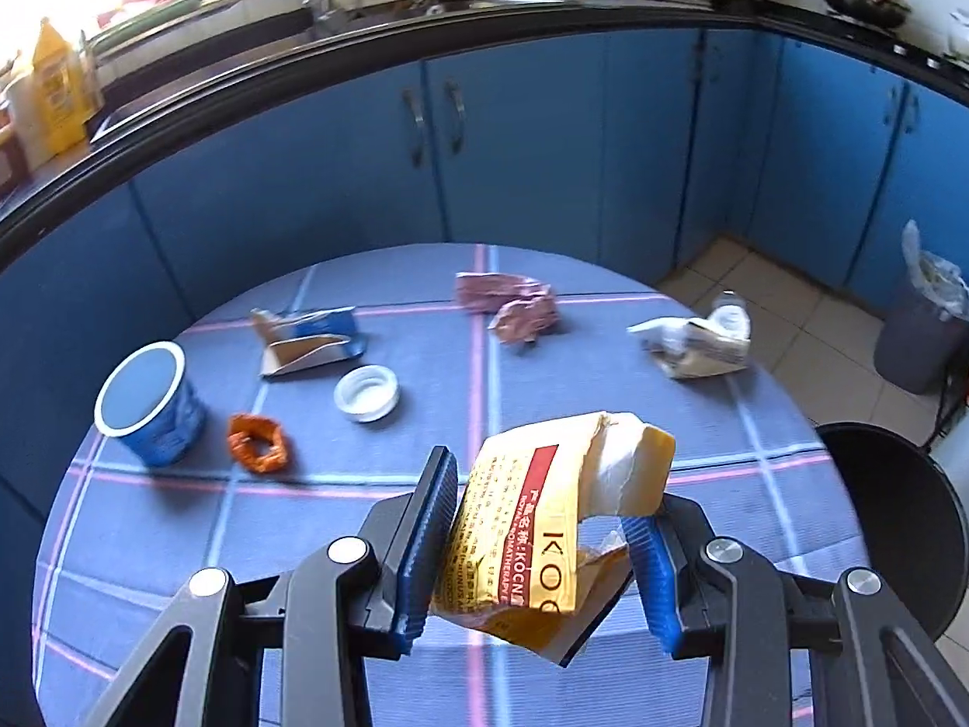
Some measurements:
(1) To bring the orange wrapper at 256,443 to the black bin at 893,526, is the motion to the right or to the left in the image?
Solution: Right.
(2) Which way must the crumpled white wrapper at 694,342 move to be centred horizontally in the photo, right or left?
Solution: Left.
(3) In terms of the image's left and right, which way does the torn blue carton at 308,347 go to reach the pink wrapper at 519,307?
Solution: Right.
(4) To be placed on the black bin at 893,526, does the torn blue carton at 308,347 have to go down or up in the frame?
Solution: Down.
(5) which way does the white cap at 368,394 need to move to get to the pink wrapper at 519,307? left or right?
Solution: Right.
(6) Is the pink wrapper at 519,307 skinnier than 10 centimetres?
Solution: Yes.
